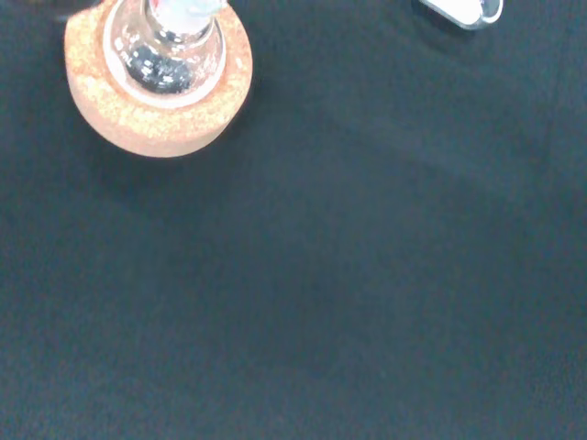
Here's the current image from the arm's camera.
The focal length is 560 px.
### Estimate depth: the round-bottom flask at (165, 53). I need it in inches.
I'd estimate 9 inches.

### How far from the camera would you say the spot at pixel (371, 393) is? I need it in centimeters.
The depth is 28 centimeters.

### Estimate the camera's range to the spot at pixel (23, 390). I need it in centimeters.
Maybe 23 centimeters.

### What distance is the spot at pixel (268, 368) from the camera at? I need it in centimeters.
About 27 centimeters.

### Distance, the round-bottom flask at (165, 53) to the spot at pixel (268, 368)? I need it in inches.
Close to 6 inches.

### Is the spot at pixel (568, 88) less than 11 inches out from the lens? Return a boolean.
False

